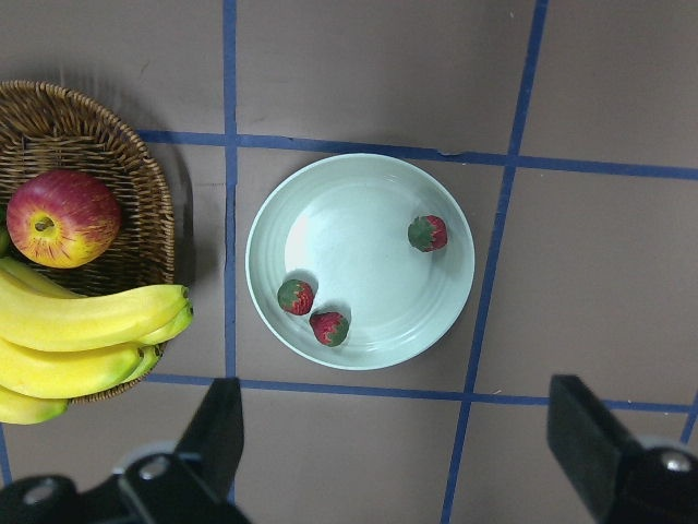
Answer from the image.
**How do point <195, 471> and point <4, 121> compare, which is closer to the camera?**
Point <195, 471>.

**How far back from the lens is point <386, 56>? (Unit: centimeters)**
40.6 centimeters.

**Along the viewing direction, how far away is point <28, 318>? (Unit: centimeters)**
37.3 centimeters.

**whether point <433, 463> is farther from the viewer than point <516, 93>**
Yes.

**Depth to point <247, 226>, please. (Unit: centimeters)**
45.4 centimeters.

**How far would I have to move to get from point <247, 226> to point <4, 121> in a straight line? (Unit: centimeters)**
20.4 centimeters.

